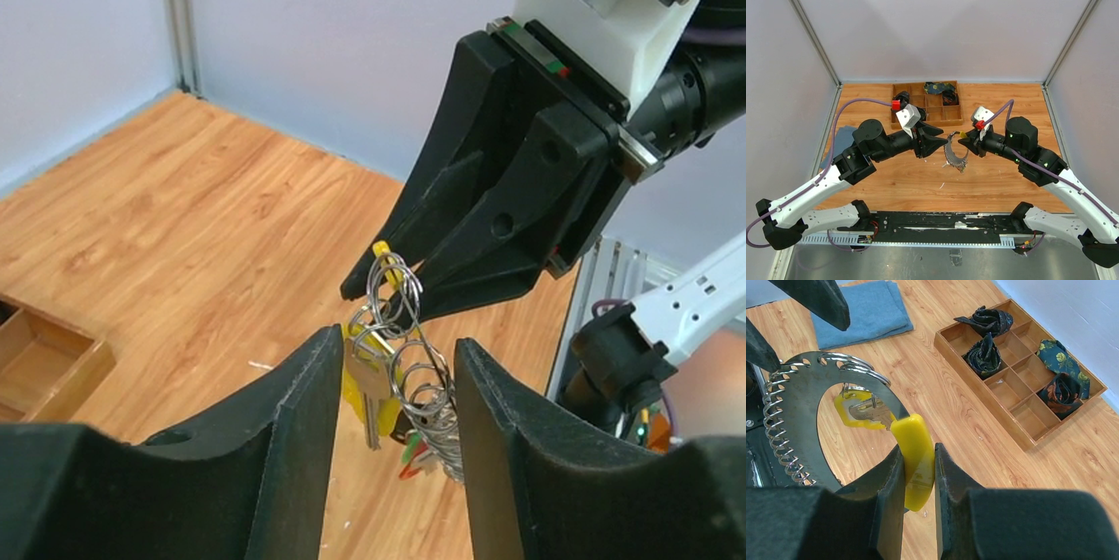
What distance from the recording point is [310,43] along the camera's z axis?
2.587 feet

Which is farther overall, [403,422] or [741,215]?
[741,215]

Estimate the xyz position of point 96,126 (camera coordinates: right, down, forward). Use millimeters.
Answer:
(-411, -227, 792)

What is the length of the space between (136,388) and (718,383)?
67.9cm

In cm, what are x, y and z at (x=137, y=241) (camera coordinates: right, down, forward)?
(-29.0, -4.8, 65.9)

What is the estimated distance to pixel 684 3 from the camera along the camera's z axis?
0.13 metres

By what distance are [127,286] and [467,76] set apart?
539mm

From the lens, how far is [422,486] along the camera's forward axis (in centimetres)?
50.3

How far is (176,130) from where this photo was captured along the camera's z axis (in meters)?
0.82

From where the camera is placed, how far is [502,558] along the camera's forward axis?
75 millimetres

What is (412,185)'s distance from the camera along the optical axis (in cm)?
21.1

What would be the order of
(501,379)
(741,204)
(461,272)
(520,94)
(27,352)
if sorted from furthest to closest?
(741,204) → (27,352) → (461,272) → (520,94) → (501,379)

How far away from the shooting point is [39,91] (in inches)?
27.32

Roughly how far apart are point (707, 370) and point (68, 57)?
3.062ft

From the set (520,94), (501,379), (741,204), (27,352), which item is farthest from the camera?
(741,204)

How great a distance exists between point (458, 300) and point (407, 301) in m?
0.06

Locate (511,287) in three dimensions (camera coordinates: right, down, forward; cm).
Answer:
(6.3, 0.4, 23.5)

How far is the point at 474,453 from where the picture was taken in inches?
3.99

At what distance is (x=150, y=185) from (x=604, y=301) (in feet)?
2.05

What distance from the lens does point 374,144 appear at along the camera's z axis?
86.1 cm

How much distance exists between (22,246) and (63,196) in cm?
9.3

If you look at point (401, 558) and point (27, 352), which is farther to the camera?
point (27, 352)

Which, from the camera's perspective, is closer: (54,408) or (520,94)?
(520,94)
